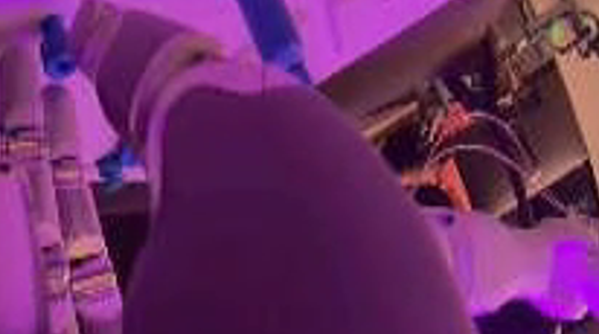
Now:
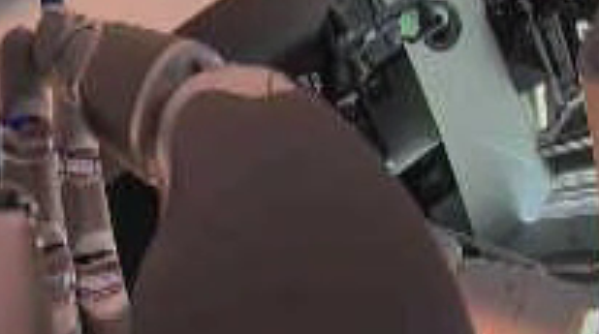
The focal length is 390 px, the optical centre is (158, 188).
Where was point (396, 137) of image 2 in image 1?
[545, 151]
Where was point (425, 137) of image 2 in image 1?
[573, 153]
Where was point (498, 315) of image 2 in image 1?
out of view
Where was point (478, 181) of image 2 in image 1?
out of view
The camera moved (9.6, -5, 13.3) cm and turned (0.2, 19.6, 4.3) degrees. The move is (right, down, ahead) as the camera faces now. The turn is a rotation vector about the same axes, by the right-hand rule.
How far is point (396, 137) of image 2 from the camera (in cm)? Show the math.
Match in image 1: (545, 151)
Lens distortion: too large to triangulate
Estimated depth ≈ 130.3 cm
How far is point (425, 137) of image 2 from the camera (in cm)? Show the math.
Match in image 1: (573, 153)
Lens distortion: too large to triangulate
Estimated depth ≈ 135.0 cm
